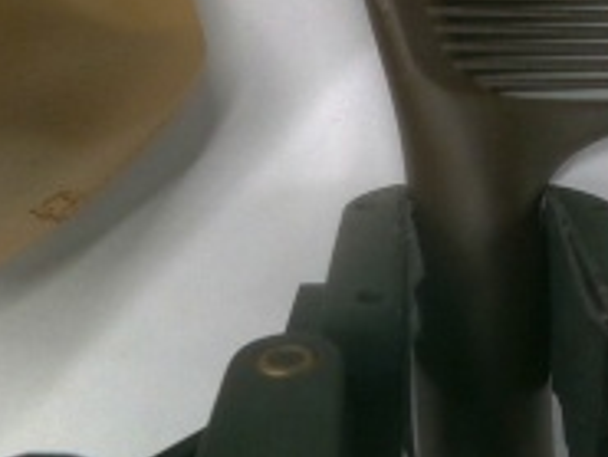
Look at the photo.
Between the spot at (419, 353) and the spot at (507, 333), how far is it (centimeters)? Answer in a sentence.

A straight line from the spot at (507, 333) to the spot at (419, 353) would be 1.1 centimeters long.

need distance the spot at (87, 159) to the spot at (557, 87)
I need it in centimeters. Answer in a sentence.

Going straight from the spot at (87, 159) to the spot at (557, 87) covers 6.0 centimeters.

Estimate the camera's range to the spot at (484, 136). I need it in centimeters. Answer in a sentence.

The distance from the camera to the spot at (484, 136) is 8.4 centimeters.

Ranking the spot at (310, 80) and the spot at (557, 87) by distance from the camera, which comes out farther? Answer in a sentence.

Out of the spot at (310, 80) and the spot at (557, 87), the one further from the camera is the spot at (310, 80).

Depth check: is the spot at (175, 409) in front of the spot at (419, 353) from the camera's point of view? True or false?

false

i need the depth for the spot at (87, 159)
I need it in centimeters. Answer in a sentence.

Relative to the camera, the spot at (87, 159) sits at a depth of 9.4 centimeters.

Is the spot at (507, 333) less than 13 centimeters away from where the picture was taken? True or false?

true

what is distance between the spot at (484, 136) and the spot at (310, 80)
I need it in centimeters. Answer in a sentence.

The distance separating the spot at (484, 136) and the spot at (310, 80) is roughly 3.7 centimeters.

